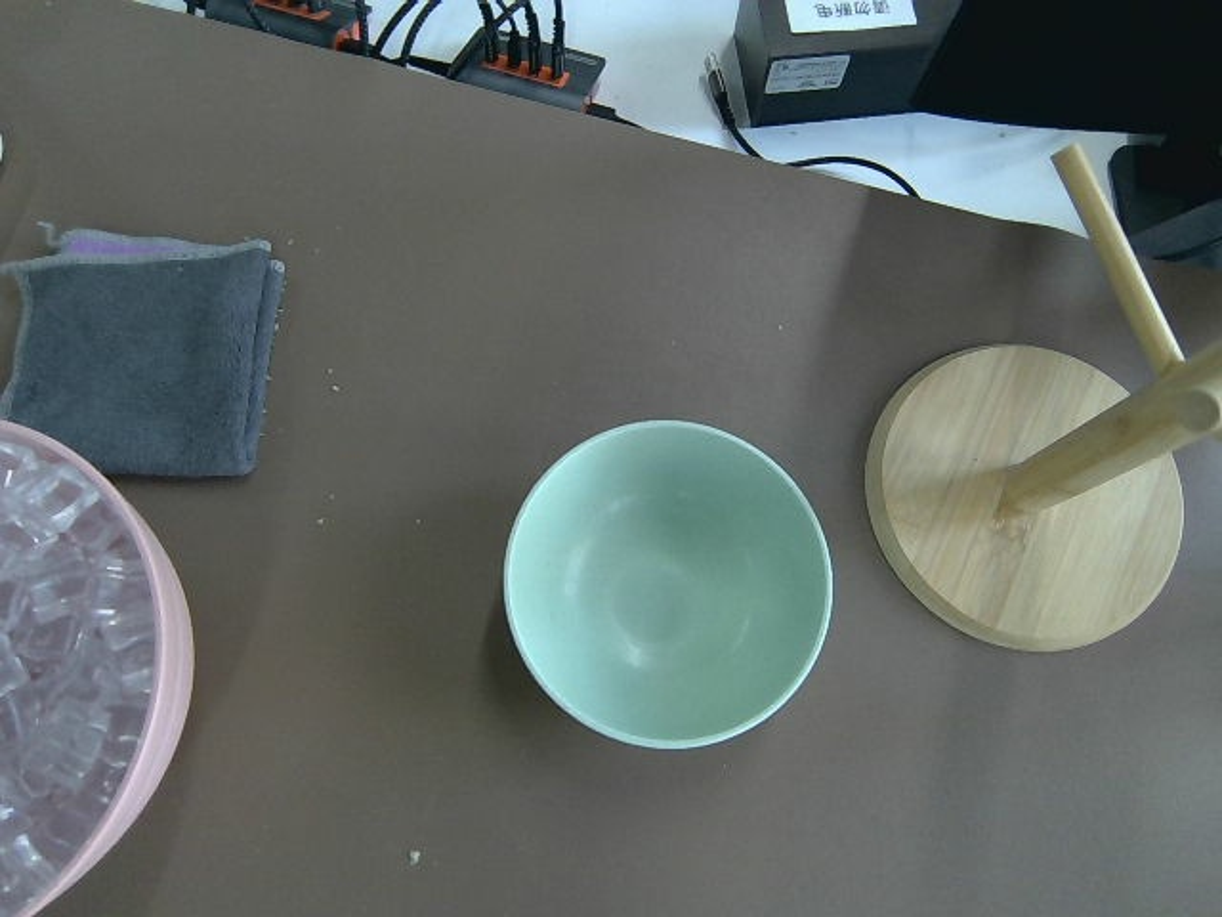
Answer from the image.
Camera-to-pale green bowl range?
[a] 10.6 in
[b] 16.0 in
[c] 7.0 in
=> b
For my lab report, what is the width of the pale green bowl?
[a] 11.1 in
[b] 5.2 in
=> b
